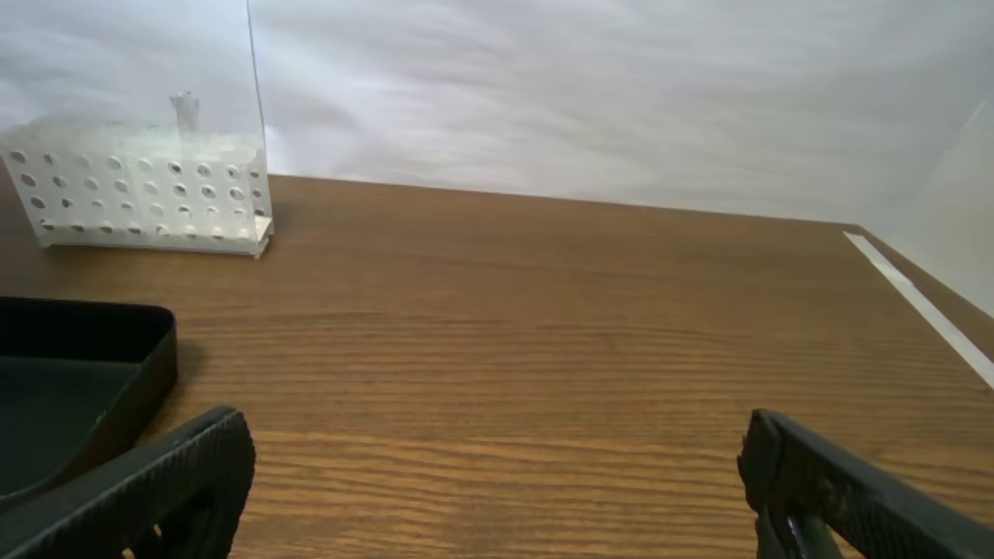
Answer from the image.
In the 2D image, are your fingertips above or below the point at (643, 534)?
above

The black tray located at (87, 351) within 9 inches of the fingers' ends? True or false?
false

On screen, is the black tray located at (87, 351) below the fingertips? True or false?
false

